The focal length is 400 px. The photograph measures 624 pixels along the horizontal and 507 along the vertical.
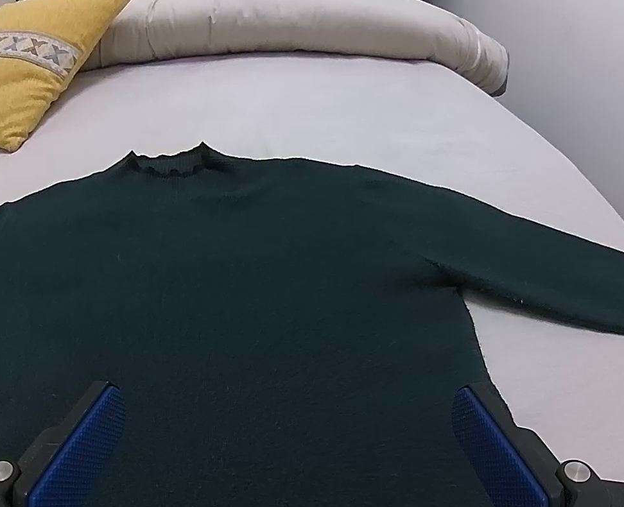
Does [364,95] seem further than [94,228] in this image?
Yes

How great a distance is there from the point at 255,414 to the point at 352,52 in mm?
984

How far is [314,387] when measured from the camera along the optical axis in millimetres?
298

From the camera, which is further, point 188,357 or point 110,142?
point 110,142

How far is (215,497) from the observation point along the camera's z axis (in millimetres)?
225

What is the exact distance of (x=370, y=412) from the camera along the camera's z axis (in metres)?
0.29

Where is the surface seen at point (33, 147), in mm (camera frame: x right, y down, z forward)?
(-521, -212, 602)

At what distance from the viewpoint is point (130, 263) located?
36.5 centimetres

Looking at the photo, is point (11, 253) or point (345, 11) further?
point (345, 11)

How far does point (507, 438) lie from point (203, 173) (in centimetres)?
48.5

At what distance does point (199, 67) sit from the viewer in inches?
35.43

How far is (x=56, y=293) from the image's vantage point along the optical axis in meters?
0.32

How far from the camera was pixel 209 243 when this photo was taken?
1.308 ft

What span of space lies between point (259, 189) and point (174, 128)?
285mm

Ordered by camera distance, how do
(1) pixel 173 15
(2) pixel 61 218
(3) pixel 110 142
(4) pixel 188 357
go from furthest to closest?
(1) pixel 173 15 > (3) pixel 110 142 > (2) pixel 61 218 > (4) pixel 188 357

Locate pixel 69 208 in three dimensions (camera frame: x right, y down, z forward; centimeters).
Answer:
(-30.5, -6.3, 43.7)

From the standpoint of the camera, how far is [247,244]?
0.40 metres

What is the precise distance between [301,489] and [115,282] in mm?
248

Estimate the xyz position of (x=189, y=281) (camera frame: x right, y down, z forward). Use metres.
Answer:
(-0.112, 0.025, 0.356)

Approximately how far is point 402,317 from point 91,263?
310 mm

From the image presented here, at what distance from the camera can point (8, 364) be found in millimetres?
264

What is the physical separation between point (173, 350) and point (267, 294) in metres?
0.10

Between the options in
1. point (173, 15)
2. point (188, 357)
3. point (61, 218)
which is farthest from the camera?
point (173, 15)
